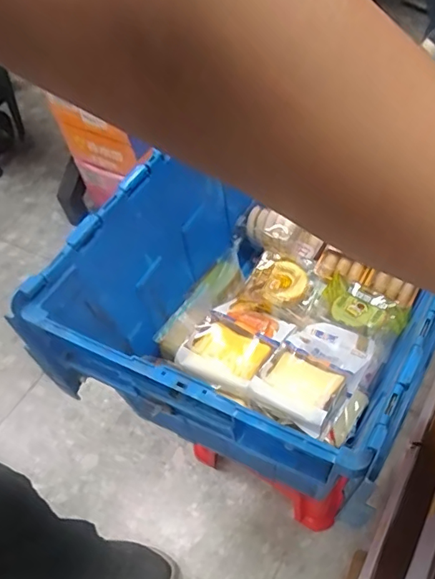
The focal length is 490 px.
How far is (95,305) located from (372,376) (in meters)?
0.413

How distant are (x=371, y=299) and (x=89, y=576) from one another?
778 millimetres

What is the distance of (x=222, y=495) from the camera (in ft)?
3.810

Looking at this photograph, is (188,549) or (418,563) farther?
(188,549)

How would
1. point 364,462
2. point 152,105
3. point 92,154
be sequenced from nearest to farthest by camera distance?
1. point 152,105
2. point 364,462
3. point 92,154

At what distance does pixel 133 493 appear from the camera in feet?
3.927

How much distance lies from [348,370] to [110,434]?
2.732ft

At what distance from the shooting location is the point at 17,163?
6.754 feet

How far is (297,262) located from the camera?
2.817 ft

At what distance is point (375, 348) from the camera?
0.742 m

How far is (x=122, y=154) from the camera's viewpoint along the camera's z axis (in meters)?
1.518

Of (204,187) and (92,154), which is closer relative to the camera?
(204,187)

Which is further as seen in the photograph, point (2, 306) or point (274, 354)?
point (2, 306)

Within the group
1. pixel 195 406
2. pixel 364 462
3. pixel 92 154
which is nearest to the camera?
pixel 364 462

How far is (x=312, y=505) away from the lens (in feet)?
3.490

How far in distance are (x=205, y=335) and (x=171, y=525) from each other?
2.066 ft

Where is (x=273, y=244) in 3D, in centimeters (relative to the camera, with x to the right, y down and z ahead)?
(10.0, -7.2, 86.9)

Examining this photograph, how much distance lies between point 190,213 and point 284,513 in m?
0.742

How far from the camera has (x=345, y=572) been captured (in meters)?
0.988

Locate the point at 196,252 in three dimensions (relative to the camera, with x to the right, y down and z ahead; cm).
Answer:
(-2.6, -5.1, 83.5)

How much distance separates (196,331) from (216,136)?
1.845 feet

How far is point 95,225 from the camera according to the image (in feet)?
2.074

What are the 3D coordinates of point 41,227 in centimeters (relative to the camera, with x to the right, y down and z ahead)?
(-56.8, -18.0, 187.1)
